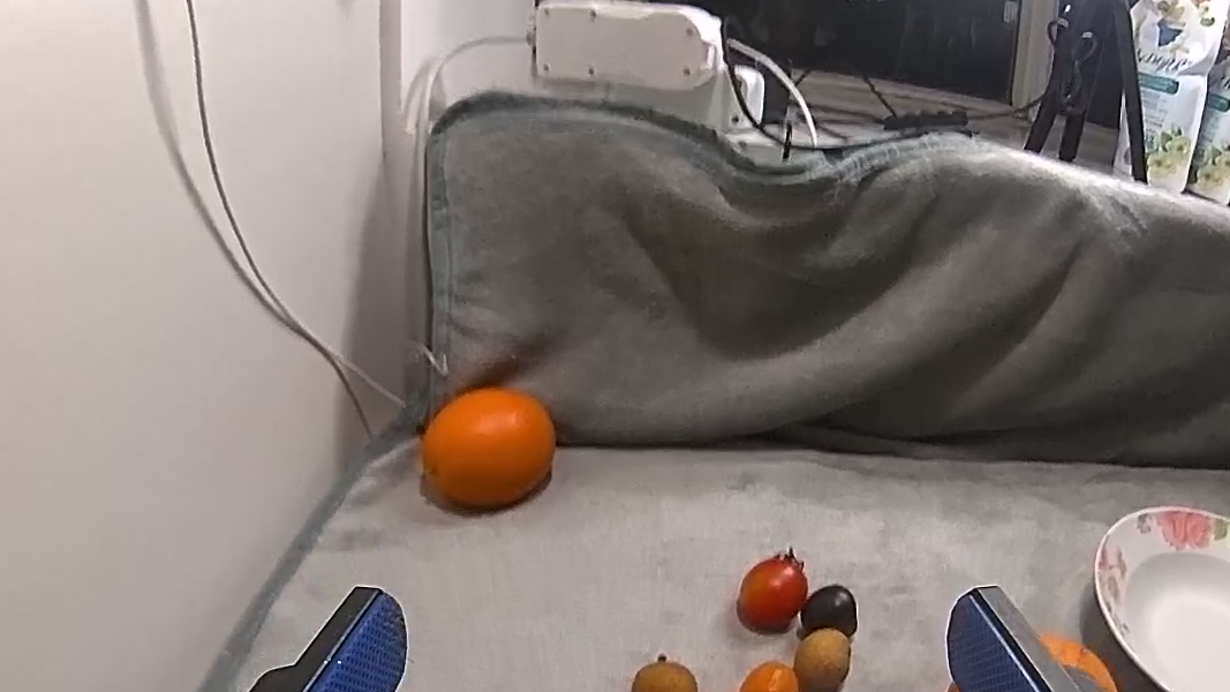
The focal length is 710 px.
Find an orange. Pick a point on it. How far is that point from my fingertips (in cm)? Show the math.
Where the fingertips would meet: pixel (676, 581), depth ≈ 13.1 cm
Orange: pixel (489, 444), depth ≈ 36.5 cm
Ahead = object depth − fingertip depth = 36.5 − 13.1 = 23.4 cm
Right of the fingertips ≈ -9.9 cm
Down from the fingertips ≈ -1.0 cm
Total distance = √(ahead² + right² + down²) = √(23.4² + (-9.9)² + (-1.0)²) = 25.4 cm
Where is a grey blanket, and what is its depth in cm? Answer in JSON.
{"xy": [674, 288], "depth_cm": 42.7}
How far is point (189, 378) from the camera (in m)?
0.252
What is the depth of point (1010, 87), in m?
1.051
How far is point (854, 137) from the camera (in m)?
0.396
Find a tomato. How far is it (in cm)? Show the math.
Position in the image: (770, 595)
Opposite edges: (749, 627), (796, 557)
Span in the image = √((796 − 749)² + (627 − 557)²) = 84 px
Real span ≈ 3.9 cm
Depth = focal length × real span / span in the image = 710 × 3.9 / 84 = 33.0 cm
